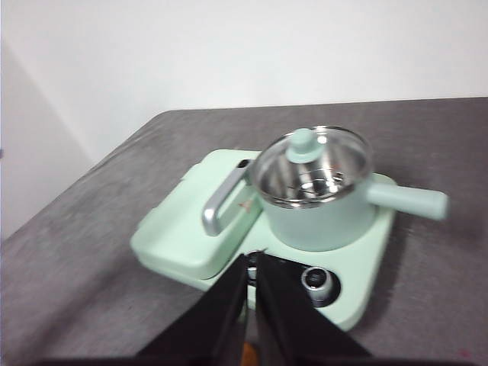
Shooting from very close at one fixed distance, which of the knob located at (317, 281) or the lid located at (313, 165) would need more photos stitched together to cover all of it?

the lid

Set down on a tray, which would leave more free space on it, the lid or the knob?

the knob

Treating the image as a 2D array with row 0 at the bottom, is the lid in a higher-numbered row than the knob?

yes

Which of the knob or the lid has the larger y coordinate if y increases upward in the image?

the lid

